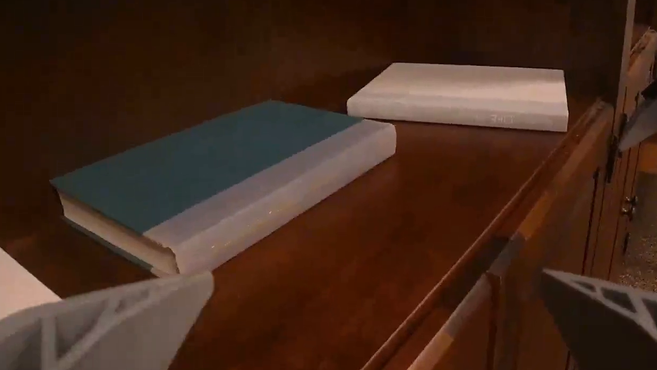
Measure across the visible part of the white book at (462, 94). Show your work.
Physical size ≈ 23.4 cm
Edges: (362, 88), (567, 101)
Apparent size = √((567 − 362)² + (101 − 88)²) = 205 px
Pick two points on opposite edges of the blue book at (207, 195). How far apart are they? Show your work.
Physical size ≈ 25.5 cm
Edges: (94, 238), (391, 126)
Apparent size = √((391 − 94)² + (238 − 126)²) = 317 px
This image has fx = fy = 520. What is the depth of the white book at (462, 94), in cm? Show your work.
Distance = focal length × physical size ÷ apparent size = 520 × 23.4 ÷ 205 = 59.4 cm
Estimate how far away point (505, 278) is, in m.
0.35
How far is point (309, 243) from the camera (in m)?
0.35
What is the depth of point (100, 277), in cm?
31.6
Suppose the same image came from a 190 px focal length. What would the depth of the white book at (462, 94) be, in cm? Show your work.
Distance = focal length × physical size ÷ apparent size = 190 × 23.4 ÷ 205 = 21.7 cm
